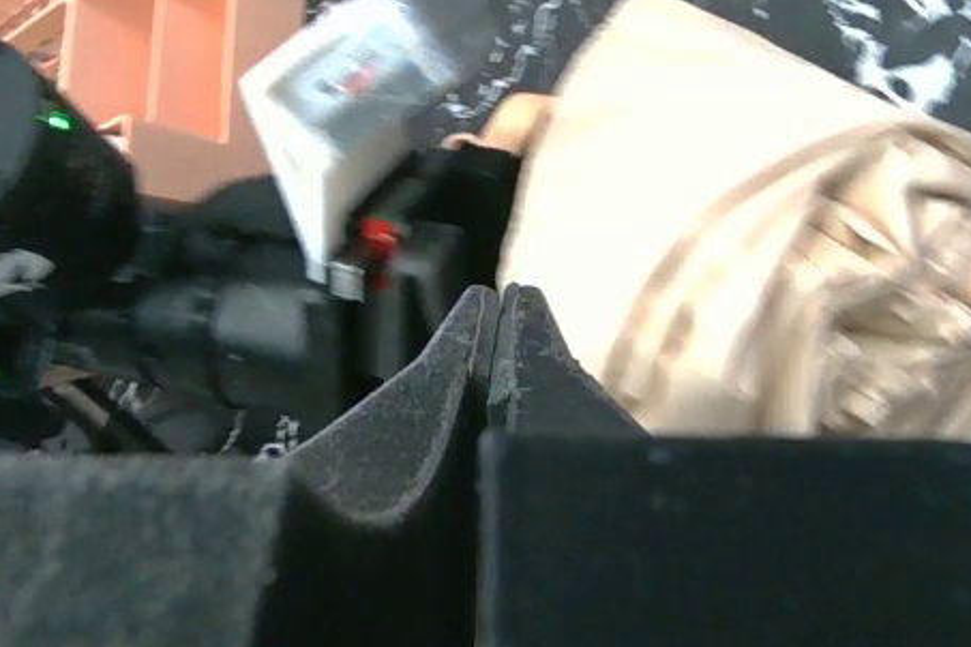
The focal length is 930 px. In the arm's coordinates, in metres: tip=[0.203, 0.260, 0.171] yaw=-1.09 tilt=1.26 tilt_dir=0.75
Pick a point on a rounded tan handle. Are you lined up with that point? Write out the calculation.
Rounded tan handle: pixel (524, 106)
Going straight down, the gripper lands at: (685, 341)
Gap right in the picture ≈ -0.088 m
Gap up in the picture ≈ 0.092 m
Picture right, in the arm's axes = (cos(yaw), sin(yaw)) = (cos(-1.09), sin(-1.09)) = (0.462, -0.887)
Picture up, in the arm's axes = (-sin(yaw), cos(yaw)) = (0.887, 0.462)
Move = gap right * picture right + gap up * picture up = -0.088 * (0.462, -0.887) + 0.092 * (0.887, 0.462) = (0.041, 0.121) m
Target = tip + move = (0.203, 0.260) + (0.041, 0.121) = (0.244, 0.381) m
Distance to move = sqrt(0.041^2 + 0.121^2) = 0.128 m
Lined up (within 0.02 m)? 0.128 >= 0.02, so no
